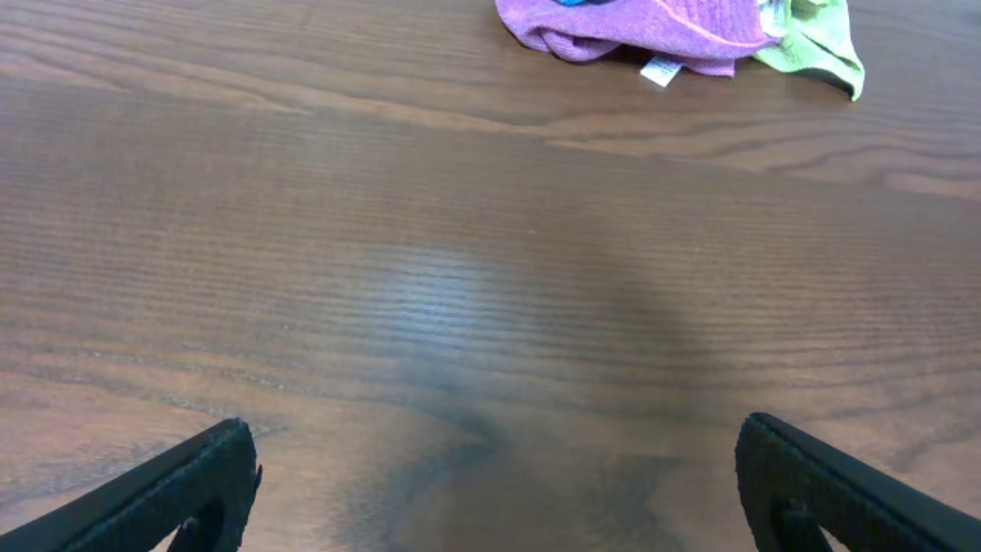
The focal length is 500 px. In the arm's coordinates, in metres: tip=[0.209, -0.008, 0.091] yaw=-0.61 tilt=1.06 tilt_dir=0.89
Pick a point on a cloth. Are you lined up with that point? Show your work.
Cloth: pixel (707, 31)
Going straight down, the gripper lands at: (451, 536)
Error right in the image ≈ 0.153 m
Error up in the image ≈ 0.296 m
Image right, in the arm's axes = (cos(yaw), sin(yaw)) = (cos(-0.61), sin(-0.61)) = (0.820, -0.573)
Image up, in the arm's axes = (-sin(yaw), cos(yaw)) = (0.573, 0.820)
Move = error right × image right + error up × image up = 0.153 × (0.820, -0.573) + 0.296 × (0.573, 0.820) = (0.295, 0.155) m
New position = tip + move = (0.209, -0.008) + (0.295, 0.155) = (0.504, 0.147) m
Distance to move = √(0.295² + 0.155²) = 0.333 m
Lined up (within 0.02 m)? 0.333 ≥ 0.02, so no
